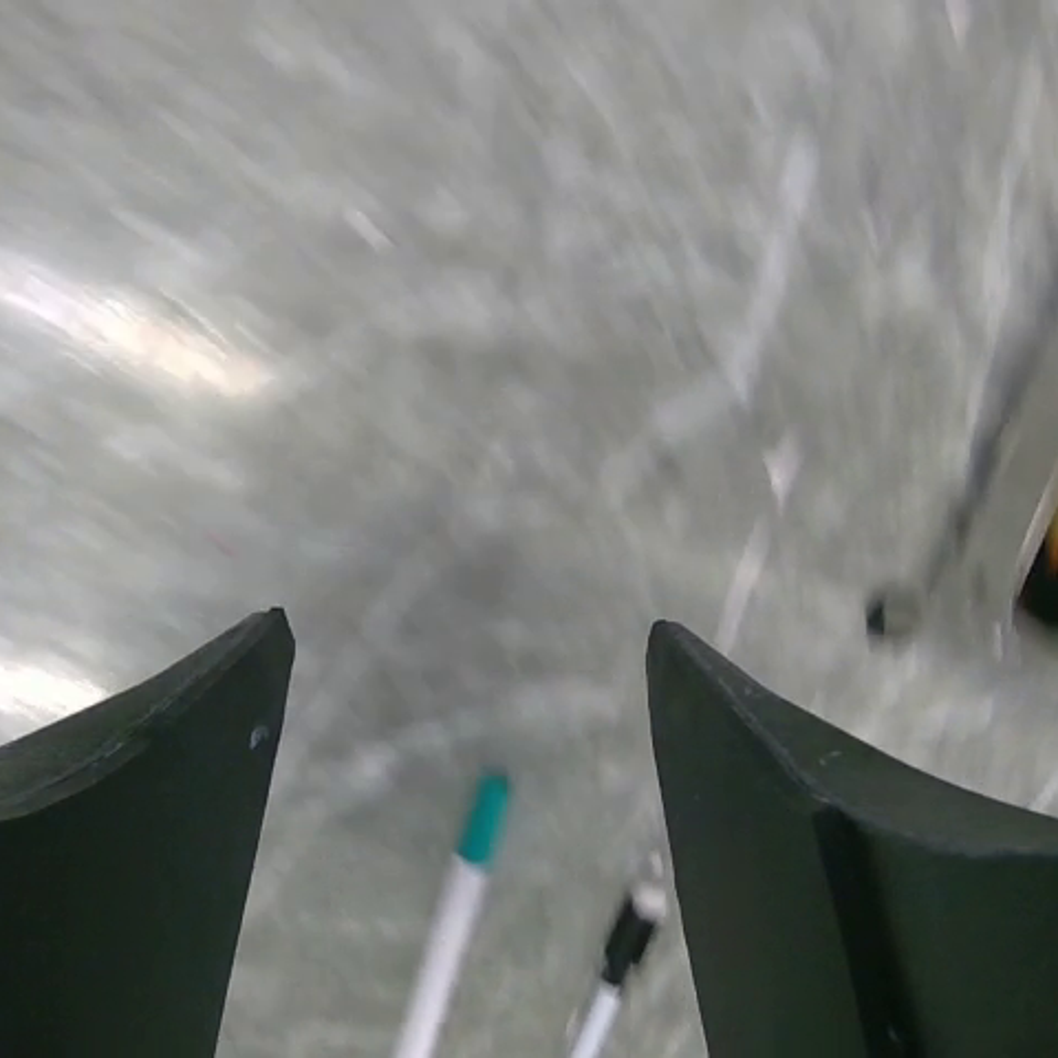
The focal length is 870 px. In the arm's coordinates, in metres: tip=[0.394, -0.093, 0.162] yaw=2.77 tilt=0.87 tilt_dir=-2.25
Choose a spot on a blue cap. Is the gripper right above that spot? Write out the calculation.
Blue cap: at (494, 792)
Going straight down, the gripper lands at: (339, 560)
Error right in the picture ≈ 0.054 m
Error up in the picture ≈ -0.084 m
Picture right, in the arm's axes = (cos(yaw), sin(yaw)) = (cos(2.77), sin(2.77)) = (-0.932, 0.363)
Picture up, in the arm's axes = (-sin(yaw), cos(yaw)) = (-0.363, -0.932)
Move = error right × picture right + error up × picture up = 0.054 × (-0.932, 0.363) + (-0.084) × (-0.363, -0.932) = (-0.020, 0.098) m
Target = tip + move = (0.394, -0.093) + (-0.020, 0.098) = (0.374, 0.005) m
Distance to move = √((-0.020)² + 0.098²) = 0.100 m
Lined up (within 0.02 m)? 0.100 ≥ 0.02, so no
